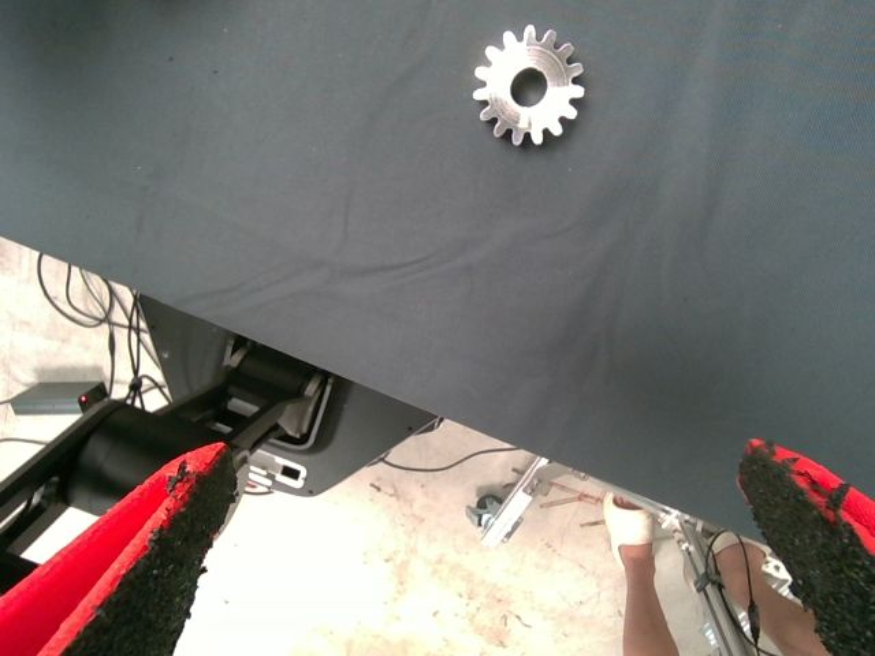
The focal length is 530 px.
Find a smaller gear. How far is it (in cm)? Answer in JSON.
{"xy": [512, 60], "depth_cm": 24.9}
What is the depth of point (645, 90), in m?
0.259
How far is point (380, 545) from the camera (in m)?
1.609
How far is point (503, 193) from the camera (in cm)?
28.7
